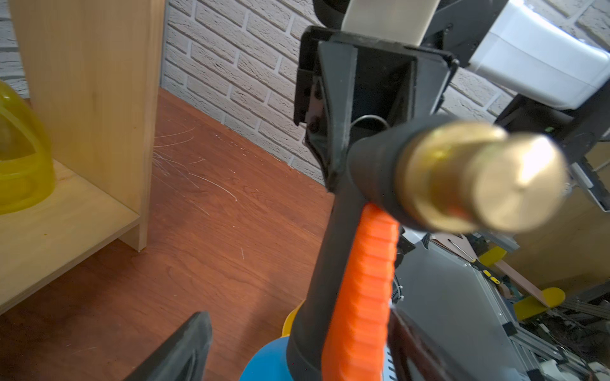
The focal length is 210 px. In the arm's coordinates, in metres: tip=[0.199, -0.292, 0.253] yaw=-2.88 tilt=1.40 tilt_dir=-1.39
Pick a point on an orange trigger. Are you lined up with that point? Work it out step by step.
Orange trigger: at (363, 280)
Going straight down, the gripper lands at: (300, 317)
Offset right in the image ≈ 0.008 m
Offset up in the image ≈ -0.002 m
Image right, in the arm's axes = (cos(yaw), sin(yaw)) = (cos(-2.88), sin(-2.88)) = (-0.966, -0.259)
Image up, in the arm's axes = (-sin(yaw), cos(yaw)) = (0.259, -0.966)
Move = offset right × image right + offset up × image up = 0.008 × (-0.966, -0.259) + (-0.002) × (0.259, -0.966) = (-0.008, 0.000) m
New position = tip + move = (0.199, -0.292) + (-0.008, 0.000) = (0.191, -0.292) m
Distance to move = √((-0.008)² + 0.000²) = 0.008 m
Lined up (within 0.02 m)? 0.008 < 0.02, so yes
